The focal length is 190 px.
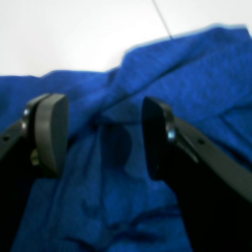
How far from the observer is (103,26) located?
0.188 m

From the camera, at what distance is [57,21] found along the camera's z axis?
200 millimetres

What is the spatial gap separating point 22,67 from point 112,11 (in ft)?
0.390

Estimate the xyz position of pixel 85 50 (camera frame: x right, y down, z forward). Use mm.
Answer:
(-42, -78, 193)

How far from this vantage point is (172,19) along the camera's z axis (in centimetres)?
18.1

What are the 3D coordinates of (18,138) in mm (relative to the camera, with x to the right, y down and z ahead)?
(-44, 5, 74)

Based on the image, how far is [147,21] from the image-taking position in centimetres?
17.8

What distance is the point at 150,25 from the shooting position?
178 mm

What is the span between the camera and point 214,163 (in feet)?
0.221

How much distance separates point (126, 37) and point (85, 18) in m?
0.049

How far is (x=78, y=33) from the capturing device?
0.638 ft

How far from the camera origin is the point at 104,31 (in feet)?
0.614
